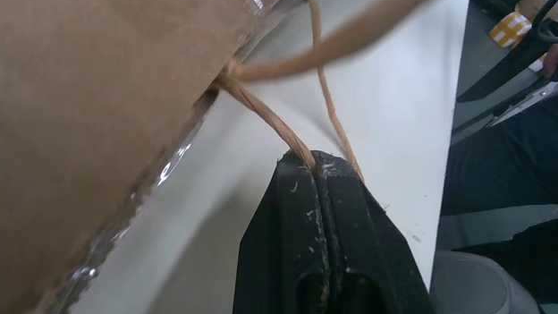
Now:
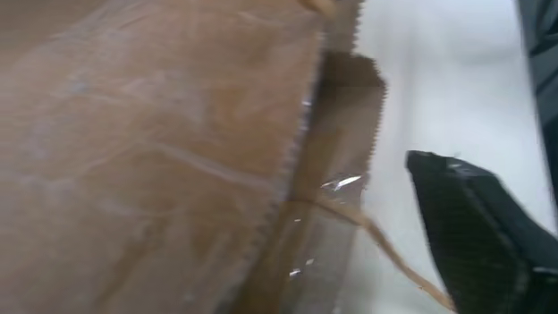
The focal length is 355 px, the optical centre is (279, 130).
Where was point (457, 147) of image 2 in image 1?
[391, 45]
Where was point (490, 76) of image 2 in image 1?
[431, 18]
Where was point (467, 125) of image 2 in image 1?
[403, 37]
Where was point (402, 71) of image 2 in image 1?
out of view
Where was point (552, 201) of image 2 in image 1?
[451, 101]
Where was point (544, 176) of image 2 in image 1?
[450, 87]
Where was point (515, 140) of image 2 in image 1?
[436, 60]
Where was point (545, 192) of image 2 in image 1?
[448, 95]
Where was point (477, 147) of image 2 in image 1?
[407, 52]
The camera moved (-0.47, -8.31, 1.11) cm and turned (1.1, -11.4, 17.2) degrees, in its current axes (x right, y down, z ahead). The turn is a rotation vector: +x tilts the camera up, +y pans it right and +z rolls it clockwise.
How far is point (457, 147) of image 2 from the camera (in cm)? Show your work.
Same point in image 1: (391, 45)
Lens distortion: small
With the camera's turn undone = (391, 45) rotated by (-1.1, 11.4, -17.2) degrees = (440, 3)
Disparity in y = 3 - 147 = -144 px
Pixels from centre = 3 - 130 = -127 px
Depth = (focal length · move down - pixels from centre · move ahead) / disparity = (355 · (-8.31) - (-127) · 1.11) / (-144) = (-2950.05 - (-140.97)) / (-144) = -2809.08 / (-144) = 19.5 cm
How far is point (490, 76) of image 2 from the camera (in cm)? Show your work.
Same point in image 1: (431, 18)
Lens distortion: small
With the camera's turn undone = (431, 18) rotated by (-1.1, 11.4, -17.2) degrees = (476, -41)
Disparity in y = -41 - 76 = -117 px
Pixels from centre = -41 - 130 = -171 px
Depth = (focal length · move down - pixels from centre · move ahead) / disparity = (355 · (-8.31) - (-171) · 1.11) / (-117) = (-2950.05 - (-189.81)) / (-117) = -2760.24 / (-117) = 23.6 cm
